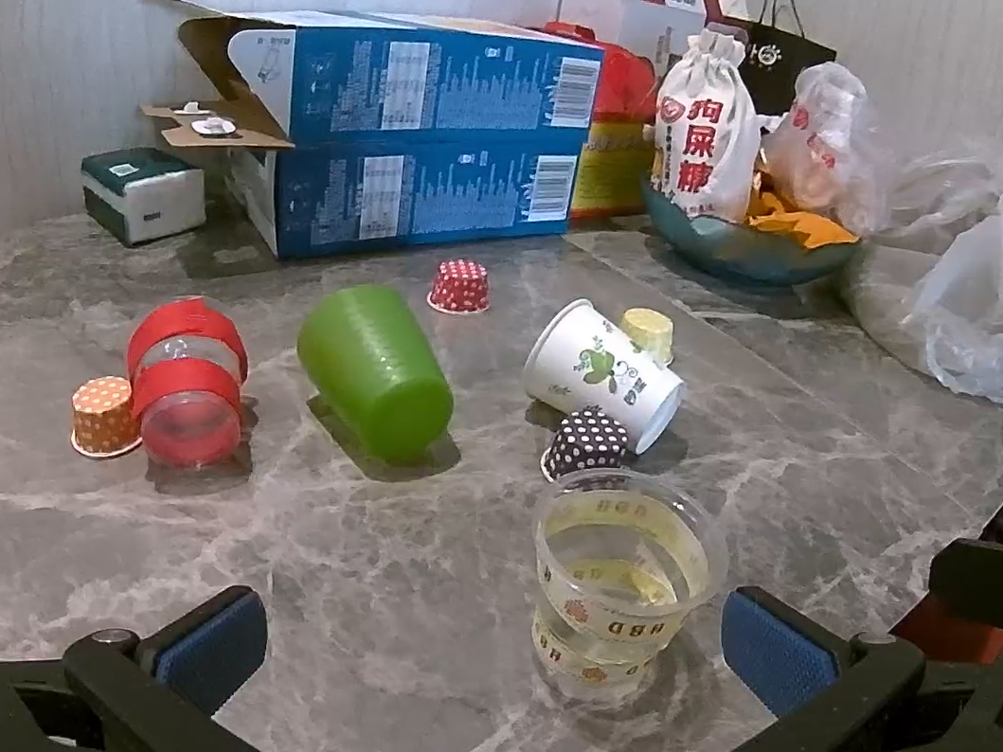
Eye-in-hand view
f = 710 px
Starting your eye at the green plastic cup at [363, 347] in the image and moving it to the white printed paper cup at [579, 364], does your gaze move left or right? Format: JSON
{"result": "right"}
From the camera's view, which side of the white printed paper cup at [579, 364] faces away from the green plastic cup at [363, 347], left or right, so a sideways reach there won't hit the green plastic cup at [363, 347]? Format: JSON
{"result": "right"}
